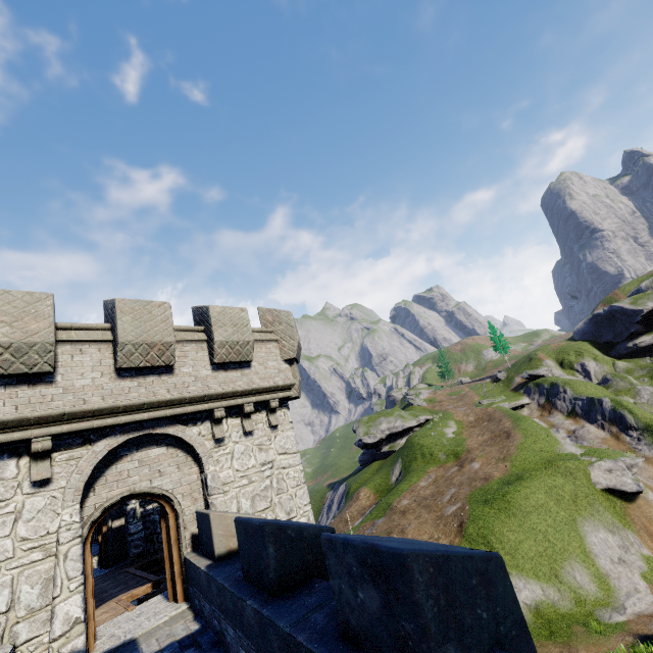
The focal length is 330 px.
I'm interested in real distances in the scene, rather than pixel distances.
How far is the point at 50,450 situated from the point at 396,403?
250 feet

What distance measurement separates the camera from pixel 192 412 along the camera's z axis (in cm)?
916

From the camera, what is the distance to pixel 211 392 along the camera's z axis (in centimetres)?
956

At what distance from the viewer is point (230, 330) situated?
10.3m

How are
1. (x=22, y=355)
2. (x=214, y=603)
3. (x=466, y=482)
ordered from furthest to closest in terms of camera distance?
(x=466, y=482) > (x=22, y=355) > (x=214, y=603)

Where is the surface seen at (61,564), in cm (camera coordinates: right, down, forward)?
(-526, 473, 648)

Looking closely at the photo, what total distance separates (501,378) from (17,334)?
71.1 meters

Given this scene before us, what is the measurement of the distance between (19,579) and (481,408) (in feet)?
178

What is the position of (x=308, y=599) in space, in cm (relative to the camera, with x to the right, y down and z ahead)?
(-24, 367, 439)

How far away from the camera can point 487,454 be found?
1414 inches

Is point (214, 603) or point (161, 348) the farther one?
point (161, 348)

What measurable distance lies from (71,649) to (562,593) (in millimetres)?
27537

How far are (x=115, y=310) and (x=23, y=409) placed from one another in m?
2.75

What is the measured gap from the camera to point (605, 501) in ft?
83.6

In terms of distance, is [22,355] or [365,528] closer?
[22,355]

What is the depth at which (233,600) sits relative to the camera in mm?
5281

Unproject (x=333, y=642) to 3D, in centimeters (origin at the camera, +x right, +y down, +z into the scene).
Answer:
(7, 328, 339)

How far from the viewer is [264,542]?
489cm

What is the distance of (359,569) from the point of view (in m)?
3.13

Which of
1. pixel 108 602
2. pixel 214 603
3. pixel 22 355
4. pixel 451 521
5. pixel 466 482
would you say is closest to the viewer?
pixel 214 603

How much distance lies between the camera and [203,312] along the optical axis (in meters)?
10.3

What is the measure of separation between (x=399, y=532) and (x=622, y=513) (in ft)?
56.3
